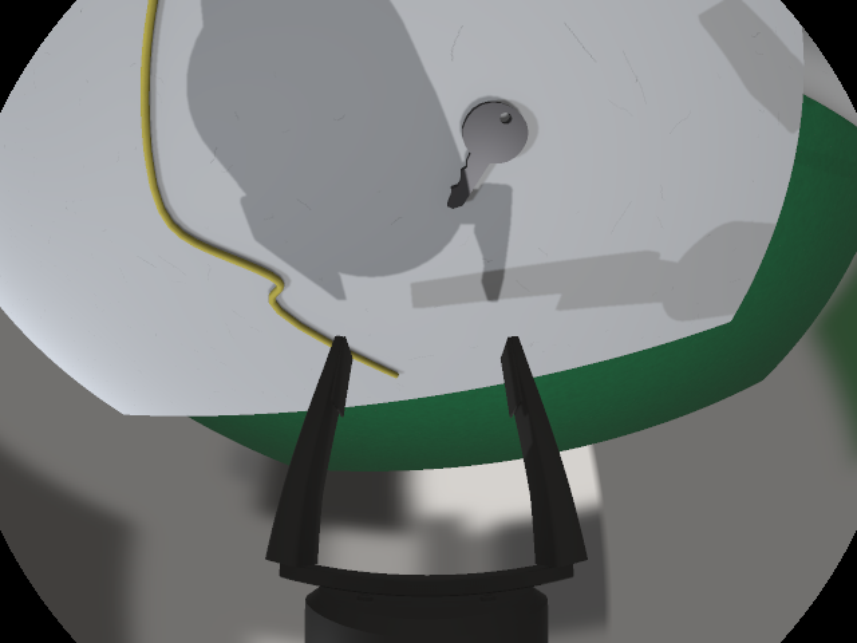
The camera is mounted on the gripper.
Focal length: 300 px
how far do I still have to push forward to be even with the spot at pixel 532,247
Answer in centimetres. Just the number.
2.6
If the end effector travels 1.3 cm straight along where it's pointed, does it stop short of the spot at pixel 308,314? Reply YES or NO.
YES
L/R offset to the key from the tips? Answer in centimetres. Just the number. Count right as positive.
2.0
